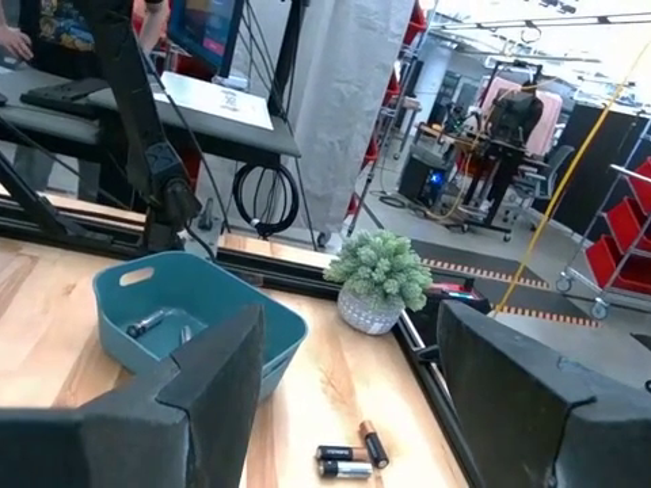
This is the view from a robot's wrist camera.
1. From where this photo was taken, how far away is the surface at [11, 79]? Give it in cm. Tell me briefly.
The surface at [11, 79] has a depth from the camera of 105.8 centimeters.
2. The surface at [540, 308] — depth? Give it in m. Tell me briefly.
The camera is separated from the surface at [540, 308] by 3.298 meters.
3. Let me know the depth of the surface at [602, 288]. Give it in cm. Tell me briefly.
The camera is separated from the surface at [602, 288] by 349.6 centimeters.
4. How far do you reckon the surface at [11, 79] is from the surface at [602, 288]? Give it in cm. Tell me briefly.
The 3D distance between the surface at [11, 79] and the surface at [602, 288] comes to 391.0 centimeters.
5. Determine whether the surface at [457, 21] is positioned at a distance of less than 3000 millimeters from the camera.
no
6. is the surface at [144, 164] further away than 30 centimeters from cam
yes
